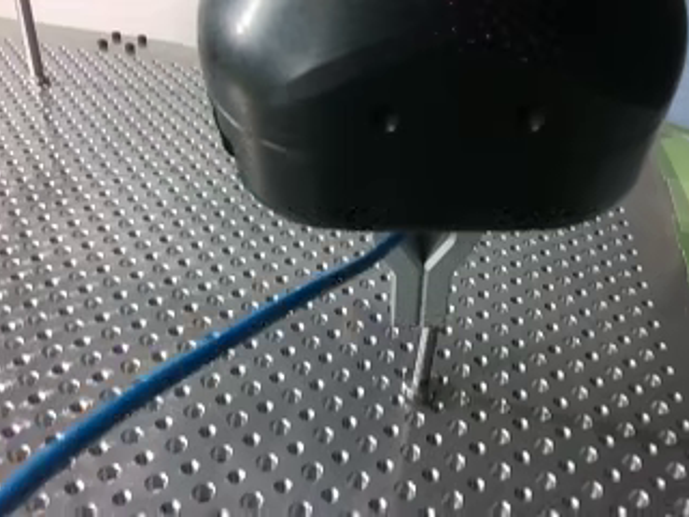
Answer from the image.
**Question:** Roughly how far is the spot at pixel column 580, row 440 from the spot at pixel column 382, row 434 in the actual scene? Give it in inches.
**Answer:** 3.7 inches

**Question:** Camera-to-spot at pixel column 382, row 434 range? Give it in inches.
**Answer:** 11.7 inches

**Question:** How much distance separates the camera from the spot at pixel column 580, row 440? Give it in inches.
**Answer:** 11.9 inches

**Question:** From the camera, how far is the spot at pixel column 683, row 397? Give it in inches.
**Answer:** 13.0 inches

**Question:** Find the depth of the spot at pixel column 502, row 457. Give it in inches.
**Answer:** 11.4 inches

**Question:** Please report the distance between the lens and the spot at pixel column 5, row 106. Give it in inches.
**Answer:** 22.1 inches

